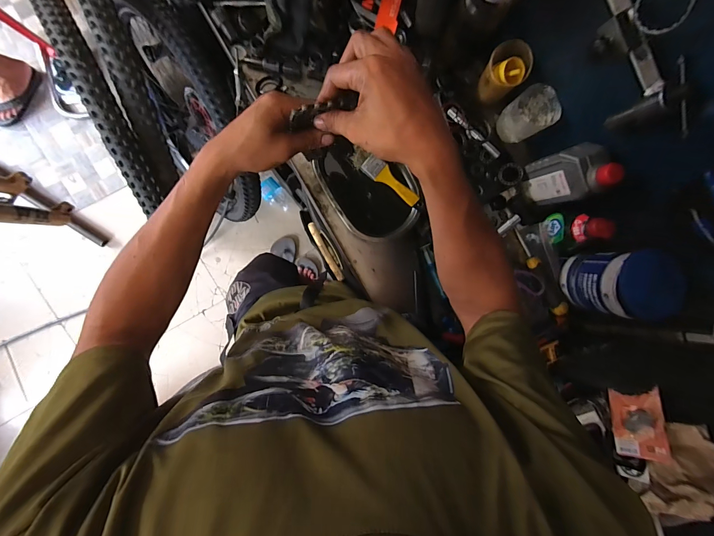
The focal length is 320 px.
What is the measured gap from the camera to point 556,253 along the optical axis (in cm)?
57.4

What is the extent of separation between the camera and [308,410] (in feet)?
0.829

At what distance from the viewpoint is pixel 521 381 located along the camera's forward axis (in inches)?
11.42

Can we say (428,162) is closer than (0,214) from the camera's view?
Yes

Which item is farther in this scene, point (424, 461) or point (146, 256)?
point (146, 256)

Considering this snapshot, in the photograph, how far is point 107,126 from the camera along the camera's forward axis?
69.2cm

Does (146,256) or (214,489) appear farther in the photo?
(146,256)

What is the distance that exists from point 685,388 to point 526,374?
537 mm

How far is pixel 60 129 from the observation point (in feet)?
4.272

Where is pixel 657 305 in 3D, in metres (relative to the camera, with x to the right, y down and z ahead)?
(0.437, 0.055, 0.467)

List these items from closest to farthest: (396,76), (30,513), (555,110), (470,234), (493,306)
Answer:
(30,513)
(396,76)
(470,234)
(493,306)
(555,110)

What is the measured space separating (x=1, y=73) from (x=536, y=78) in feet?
5.814

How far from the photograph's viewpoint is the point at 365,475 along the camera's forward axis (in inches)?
7.80

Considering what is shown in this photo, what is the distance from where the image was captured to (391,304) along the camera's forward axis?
610 millimetres

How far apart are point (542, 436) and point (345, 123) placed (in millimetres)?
311

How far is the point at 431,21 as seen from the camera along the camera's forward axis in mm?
534

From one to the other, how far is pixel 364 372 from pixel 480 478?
4.64 inches

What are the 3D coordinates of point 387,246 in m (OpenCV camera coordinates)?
(0.057, -0.042, 0.602)

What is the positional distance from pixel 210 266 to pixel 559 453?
141.8 cm

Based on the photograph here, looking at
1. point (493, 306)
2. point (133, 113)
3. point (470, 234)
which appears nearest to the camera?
point (470, 234)

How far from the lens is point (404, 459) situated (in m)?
0.208

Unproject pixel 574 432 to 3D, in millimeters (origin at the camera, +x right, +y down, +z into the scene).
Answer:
(164, 124, 243)

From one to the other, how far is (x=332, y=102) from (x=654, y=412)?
73.9 centimetres
